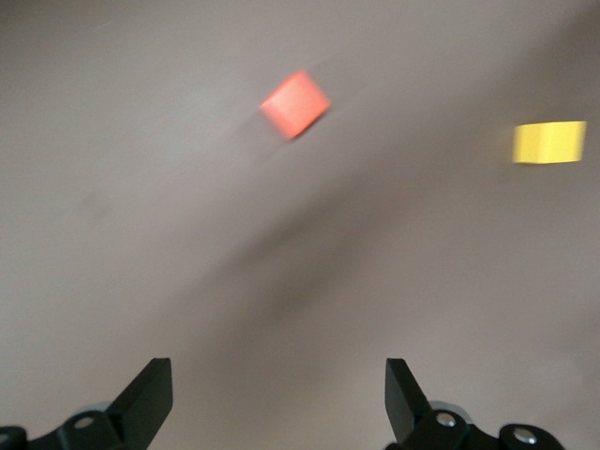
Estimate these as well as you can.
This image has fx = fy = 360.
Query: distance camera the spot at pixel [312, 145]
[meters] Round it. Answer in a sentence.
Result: The spot at pixel [312, 145] is at a depth of 0.44 meters.
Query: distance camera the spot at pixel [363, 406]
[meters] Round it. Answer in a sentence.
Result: The spot at pixel [363, 406] is at a depth of 0.53 meters.
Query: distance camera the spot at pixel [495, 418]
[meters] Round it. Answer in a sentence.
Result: The spot at pixel [495, 418] is at a depth of 0.57 meters.
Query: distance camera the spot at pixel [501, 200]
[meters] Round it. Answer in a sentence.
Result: The spot at pixel [501, 200] is at a depth of 0.50 meters.
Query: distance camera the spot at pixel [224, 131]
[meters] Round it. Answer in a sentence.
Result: The spot at pixel [224, 131] is at a depth of 0.42 meters.
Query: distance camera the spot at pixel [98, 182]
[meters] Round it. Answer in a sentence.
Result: The spot at pixel [98, 182] is at a depth of 0.41 meters.
